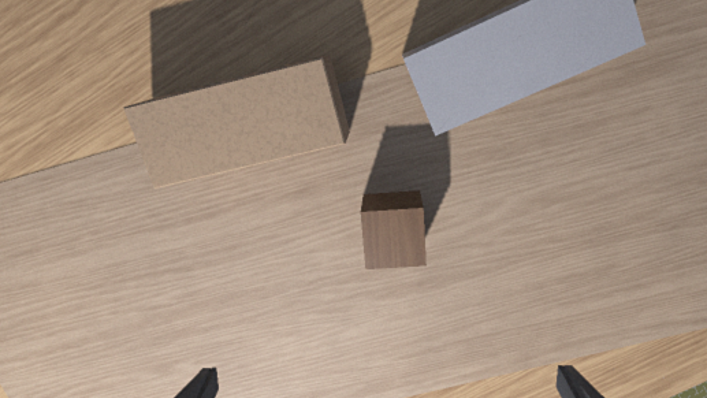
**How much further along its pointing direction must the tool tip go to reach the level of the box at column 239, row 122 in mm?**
135

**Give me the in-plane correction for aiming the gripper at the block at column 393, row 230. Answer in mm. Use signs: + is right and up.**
4, 0

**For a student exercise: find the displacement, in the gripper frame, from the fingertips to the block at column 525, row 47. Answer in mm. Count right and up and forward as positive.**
66, 95, 127

